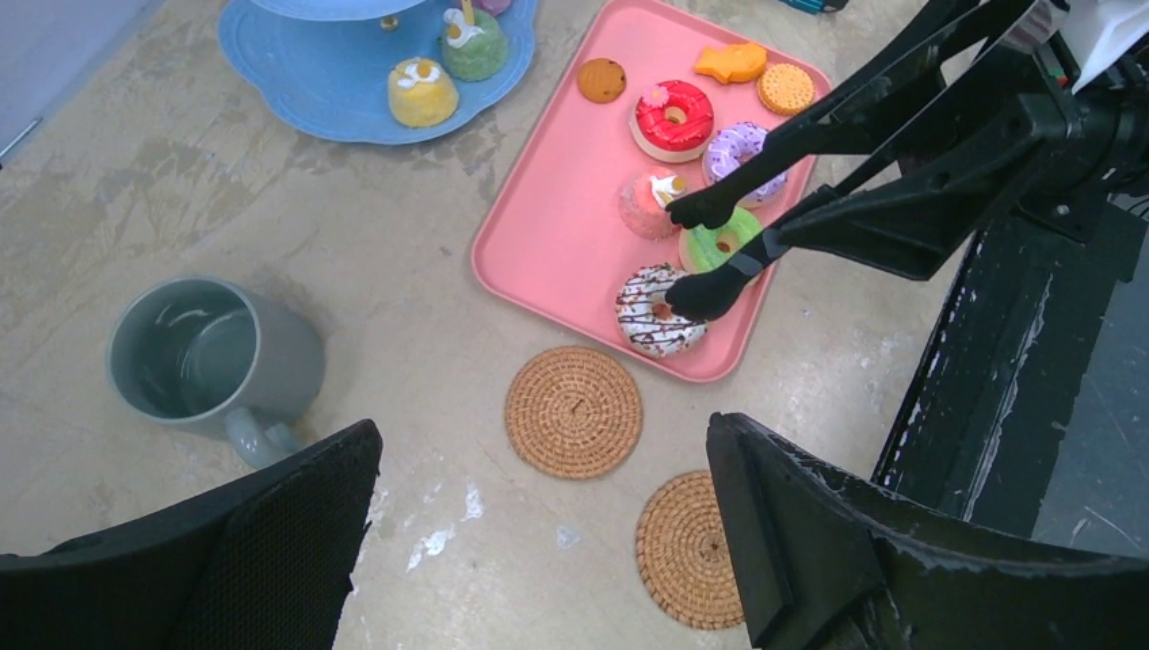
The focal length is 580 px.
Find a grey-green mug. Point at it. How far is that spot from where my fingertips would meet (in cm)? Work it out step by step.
Where the fingertips would meet: pixel (552, 429), depth ≈ 14.8 cm
Grey-green mug: pixel (210, 359), depth ≈ 41.1 cm
Ahead = object depth − fingertip depth = 41.1 − 14.8 = 26.3 cm
Right of the fingertips ≈ -25.8 cm
Down from the fingertips ≈ -0.4 cm
Distance = √(ahead² + right² + down²) = √(26.3² + (-25.8)² + (-0.4)²) = 36.8 cm
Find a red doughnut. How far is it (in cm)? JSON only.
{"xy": [674, 118], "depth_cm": 47.3}
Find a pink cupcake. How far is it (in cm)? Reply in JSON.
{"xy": [648, 203], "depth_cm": 44.5}
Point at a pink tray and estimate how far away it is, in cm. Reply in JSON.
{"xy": [556, 232], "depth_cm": 46.4}
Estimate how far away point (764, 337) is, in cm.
45.6
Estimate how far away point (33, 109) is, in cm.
47.0
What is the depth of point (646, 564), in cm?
40.6
